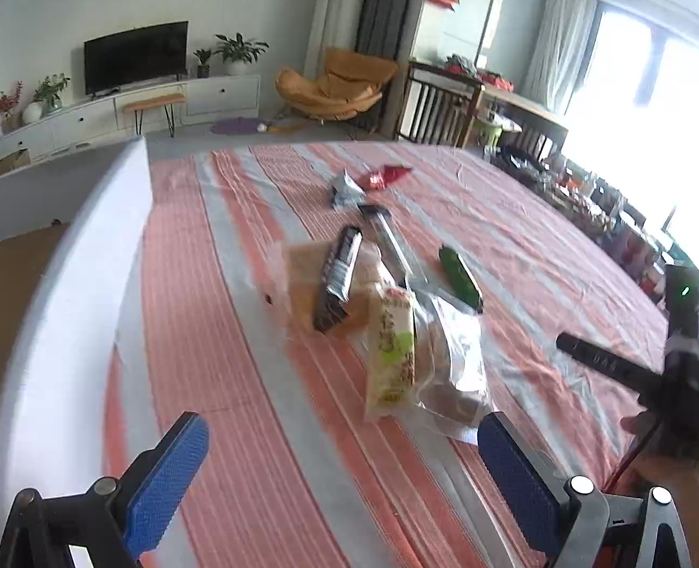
### how far is it the spot at pixel (326, 132) to the spot at pixel (588, 355)
(1) 2.342 m
(2) 9.975 m
(3) 1.135 m
(4) 4.833 m
(1)

### If you stretched a string from the spot at pixel (464, 274) straight to the spot at pixel (398, 400), how long would it be?
(1) 0.185 m
(2) 0.131 m
(1)

### Depth estimate for the spot at pixel (588, 355), please.
(1) 0.769 m
(2) 0.217 m
(3) 1.447 m
(4) 0.409 m
(2)

### How far from the camera would you say the spot at pixel (464, 274) is?
(1) 0.175 m
(2) 0.343 m
(2)

### Depth estimate for the spot at pixel (337, 155), please.
(1) 1.288 m
(2) 0.593 m
(3) 0.273 m
(2)

### What distance is the spot at pixel (153, 559) from the camera at?
(1) 0.063 m
(2) 0.209 m
(3) 0.034 m
(4) 0.114 m
(4)

### Would you say the spot at pixel (398, 400) or the spot at pixel (326, 132) is farther from the camera?
(1) the spot at pixel (326, 132)
(2) the spot at pixel (398, 400)
(1)

